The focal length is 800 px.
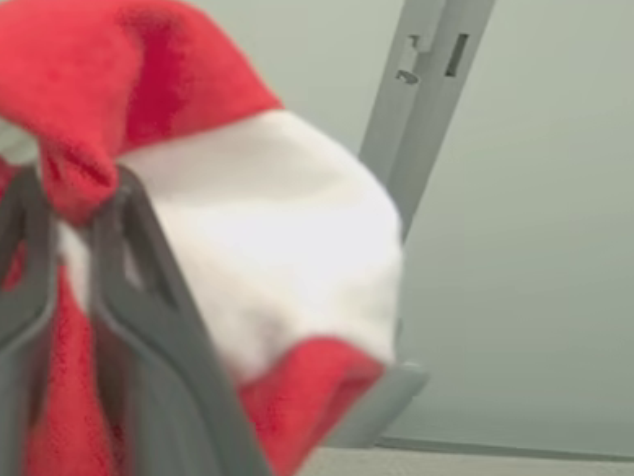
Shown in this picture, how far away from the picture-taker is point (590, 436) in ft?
3.006

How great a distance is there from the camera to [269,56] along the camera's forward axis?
586 mm

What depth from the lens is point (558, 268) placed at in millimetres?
782

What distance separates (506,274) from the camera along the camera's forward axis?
2.542 feet

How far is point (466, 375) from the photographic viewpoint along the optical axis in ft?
2.742

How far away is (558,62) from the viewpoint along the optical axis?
0.666 metres
